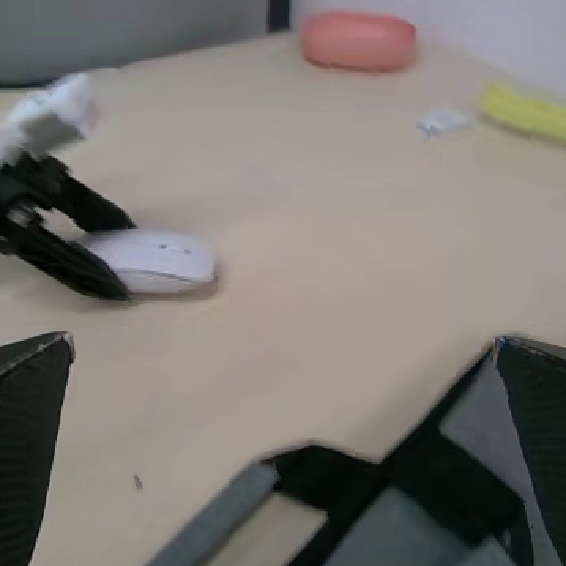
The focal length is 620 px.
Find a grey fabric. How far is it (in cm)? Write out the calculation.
Position in the image: (199, 541)
Opposite edges: (180, 531), (209, 558)
Apparent span = sqrt((209 - 180)^2 + (558 - 531)^2) = 40 px
Physical span: about 1.6 cm
Depth = focal length * physical span / apparent span = 620 * 1.6 / 40 = 24.8 cm
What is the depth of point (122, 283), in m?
0.373
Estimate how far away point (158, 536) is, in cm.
25.1
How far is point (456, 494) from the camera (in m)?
0.241
